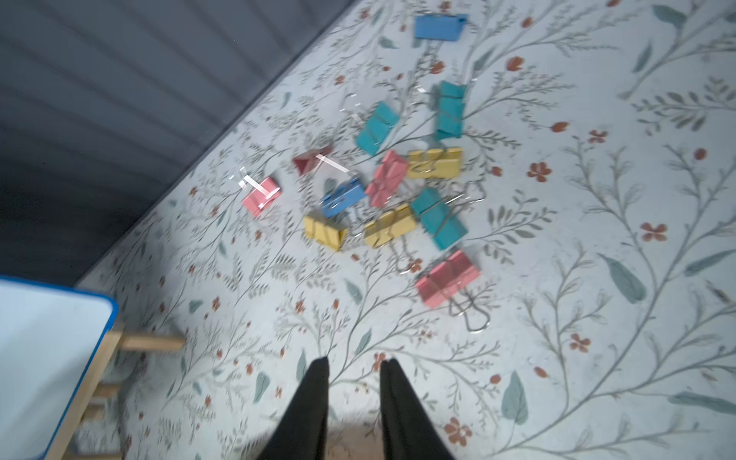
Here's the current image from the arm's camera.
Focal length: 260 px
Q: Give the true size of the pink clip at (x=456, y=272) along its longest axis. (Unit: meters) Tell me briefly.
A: Around 0.051 metres long.
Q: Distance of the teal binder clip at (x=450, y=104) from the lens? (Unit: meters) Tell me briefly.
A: About 0.254 metres from the camera.
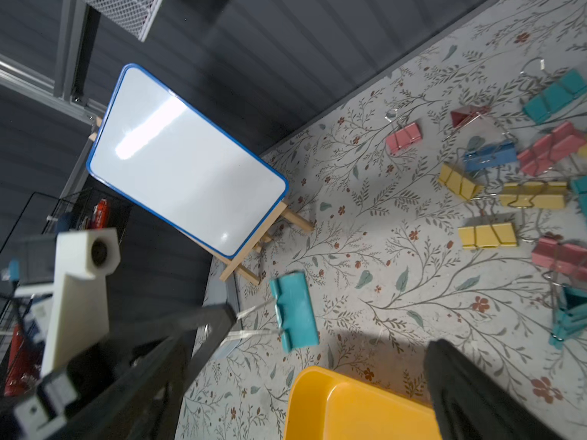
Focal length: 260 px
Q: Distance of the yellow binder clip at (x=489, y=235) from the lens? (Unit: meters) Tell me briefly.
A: About 0.282 metres from the camera.
